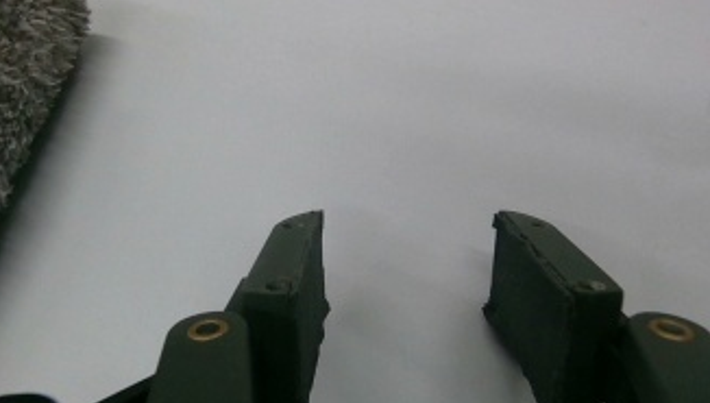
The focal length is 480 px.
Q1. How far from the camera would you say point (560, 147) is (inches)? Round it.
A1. 5 inches.

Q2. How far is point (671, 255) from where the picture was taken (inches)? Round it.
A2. 4 inches.

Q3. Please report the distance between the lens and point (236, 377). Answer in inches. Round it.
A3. 2 inches.

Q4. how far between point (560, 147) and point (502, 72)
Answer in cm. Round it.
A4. 3 centimetres.

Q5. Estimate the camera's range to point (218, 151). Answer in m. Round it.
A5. 0.15 metres.

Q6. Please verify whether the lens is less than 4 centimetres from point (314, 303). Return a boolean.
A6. False

